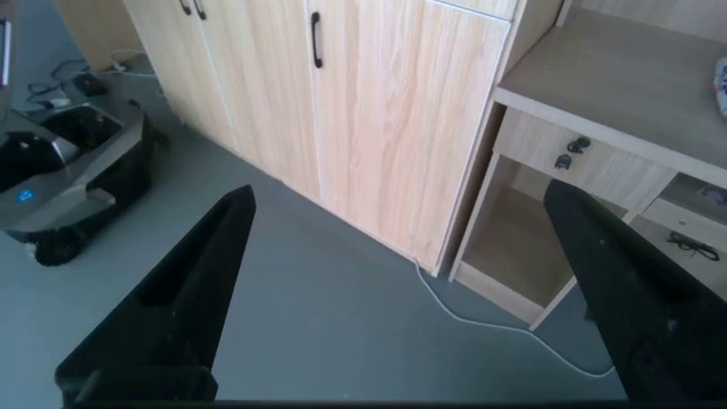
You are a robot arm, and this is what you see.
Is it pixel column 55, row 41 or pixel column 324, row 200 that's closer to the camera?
pixel column 324, row 200
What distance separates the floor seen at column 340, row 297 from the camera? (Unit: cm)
102.9
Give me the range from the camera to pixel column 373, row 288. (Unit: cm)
104.7
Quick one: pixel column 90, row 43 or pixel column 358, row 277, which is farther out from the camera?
pixel column 90, row 43
